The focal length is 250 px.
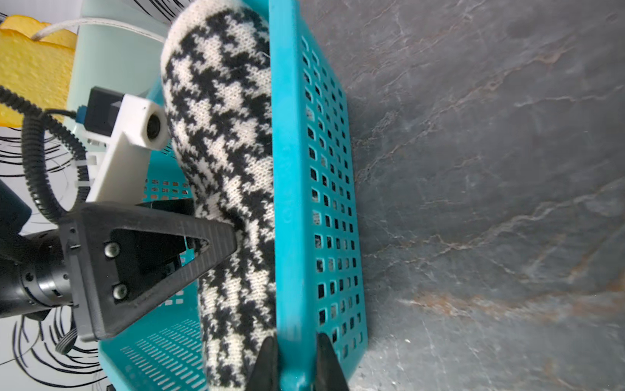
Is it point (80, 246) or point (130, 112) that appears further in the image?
point (130, 112)

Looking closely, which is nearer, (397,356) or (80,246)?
(80,246)

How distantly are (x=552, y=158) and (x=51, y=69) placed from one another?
1.705 ft

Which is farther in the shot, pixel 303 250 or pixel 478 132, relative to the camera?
pixel 478 132

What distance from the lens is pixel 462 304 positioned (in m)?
0.145

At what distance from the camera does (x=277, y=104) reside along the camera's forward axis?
0.112 meters

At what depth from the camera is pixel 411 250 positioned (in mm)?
167

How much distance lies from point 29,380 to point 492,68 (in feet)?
3.085

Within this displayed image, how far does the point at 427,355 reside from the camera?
153 millimetres

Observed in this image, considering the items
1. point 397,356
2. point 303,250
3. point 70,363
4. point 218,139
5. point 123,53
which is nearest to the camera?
point 303,250

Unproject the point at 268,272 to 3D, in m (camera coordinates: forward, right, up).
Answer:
(0.126, -0.022, -0.036)

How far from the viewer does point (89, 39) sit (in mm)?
322

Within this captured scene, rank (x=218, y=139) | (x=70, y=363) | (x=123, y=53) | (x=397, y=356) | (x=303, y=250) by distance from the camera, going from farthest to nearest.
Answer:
(x=70, y=363) > (x=123, y=53) > (x=397, y=356) > (x=218, y=139) > (x=303, y=250)

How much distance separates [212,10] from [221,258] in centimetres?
13.6

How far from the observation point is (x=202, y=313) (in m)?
0.138

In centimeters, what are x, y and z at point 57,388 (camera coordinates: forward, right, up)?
(55.0, -60.4, -42.6)

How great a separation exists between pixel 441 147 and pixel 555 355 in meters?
0.109

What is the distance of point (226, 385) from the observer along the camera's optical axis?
12.0cm

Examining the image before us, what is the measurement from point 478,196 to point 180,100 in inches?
7.00

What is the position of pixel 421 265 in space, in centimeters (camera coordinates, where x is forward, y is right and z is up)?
(16.1, 6.7, -4.1)

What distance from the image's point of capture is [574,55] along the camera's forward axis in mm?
131

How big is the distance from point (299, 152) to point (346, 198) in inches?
3.21

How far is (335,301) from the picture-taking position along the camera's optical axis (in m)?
0.135
